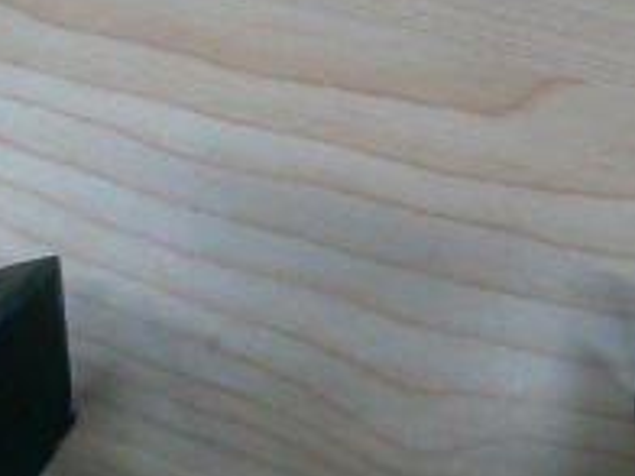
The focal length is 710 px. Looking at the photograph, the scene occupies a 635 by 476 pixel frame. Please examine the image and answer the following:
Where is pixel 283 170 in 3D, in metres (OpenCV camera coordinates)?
(-0.006, -0.012, 0.121)

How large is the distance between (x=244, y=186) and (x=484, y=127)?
1.72 inches

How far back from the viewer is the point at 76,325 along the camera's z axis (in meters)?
0.11

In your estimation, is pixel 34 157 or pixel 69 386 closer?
pixel 69 386

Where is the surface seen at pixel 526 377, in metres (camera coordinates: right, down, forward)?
(0.031, 0.021, 0.106)

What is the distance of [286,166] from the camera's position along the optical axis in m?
0.12

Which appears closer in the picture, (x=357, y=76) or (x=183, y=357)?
(x=183, y=357)

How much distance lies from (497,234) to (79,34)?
0.09 m

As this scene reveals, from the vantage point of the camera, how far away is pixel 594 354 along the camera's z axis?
4.25 inches

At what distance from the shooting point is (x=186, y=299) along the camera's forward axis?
0.11 metres

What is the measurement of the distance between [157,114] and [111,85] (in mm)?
11

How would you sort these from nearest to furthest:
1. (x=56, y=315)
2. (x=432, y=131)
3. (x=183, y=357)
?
(x=56, y=315) < (x=183, y=357) < (x=432, y=131)

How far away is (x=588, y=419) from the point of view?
10.3 cm

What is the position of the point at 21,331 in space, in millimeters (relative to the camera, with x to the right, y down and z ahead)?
(-33, 10, 76)

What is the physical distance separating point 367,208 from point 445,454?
0.04 meters

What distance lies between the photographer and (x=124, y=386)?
10.3cm

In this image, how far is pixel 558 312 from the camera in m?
0.11

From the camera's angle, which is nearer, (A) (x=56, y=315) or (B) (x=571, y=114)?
(A) (x=56, y=315)

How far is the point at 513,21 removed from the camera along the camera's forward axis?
0.458 feet

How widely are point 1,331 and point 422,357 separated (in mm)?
61

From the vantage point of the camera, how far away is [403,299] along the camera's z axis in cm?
11.1

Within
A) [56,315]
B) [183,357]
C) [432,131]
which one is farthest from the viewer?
[432,131]
